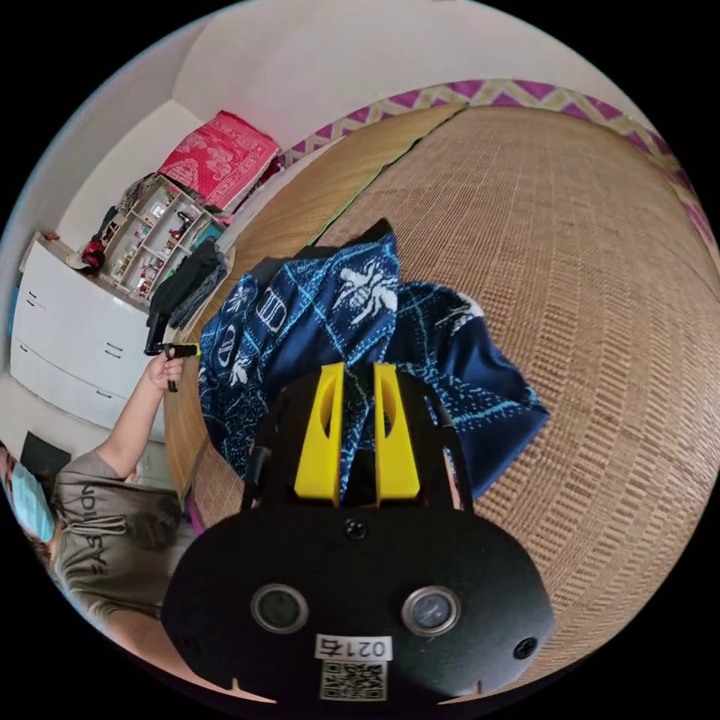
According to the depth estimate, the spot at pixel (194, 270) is 663 millimeters from the camera.
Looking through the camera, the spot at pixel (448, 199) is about 297 millimeters away.
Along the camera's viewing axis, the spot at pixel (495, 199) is 247 millimeters out.
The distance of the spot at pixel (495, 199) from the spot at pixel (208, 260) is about 952 millimeters.
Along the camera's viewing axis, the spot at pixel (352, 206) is 439 millimeters out.
